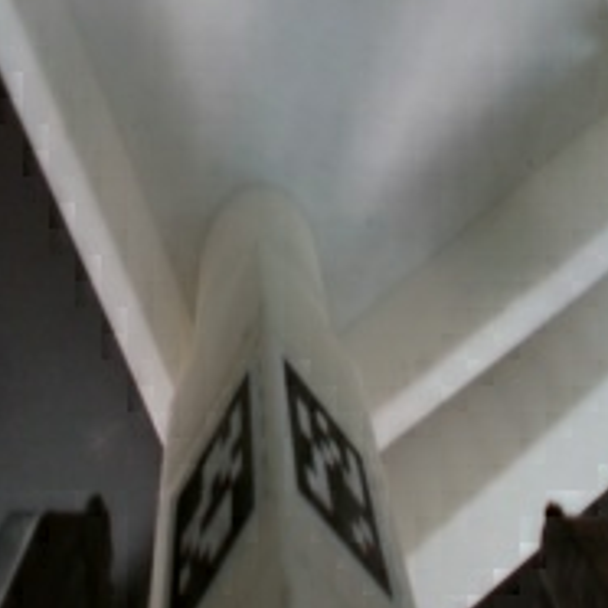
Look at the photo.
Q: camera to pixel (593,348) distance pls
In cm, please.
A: Its depth is about 13.9cm.
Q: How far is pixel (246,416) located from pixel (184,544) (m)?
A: ~0.016m
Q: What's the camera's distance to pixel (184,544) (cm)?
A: Estimated at 8.5cm.
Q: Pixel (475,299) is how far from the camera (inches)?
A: I'd say 5.3in.
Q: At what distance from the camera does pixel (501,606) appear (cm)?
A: I'd estimate 19.2cm.
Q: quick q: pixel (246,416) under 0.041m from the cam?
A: No
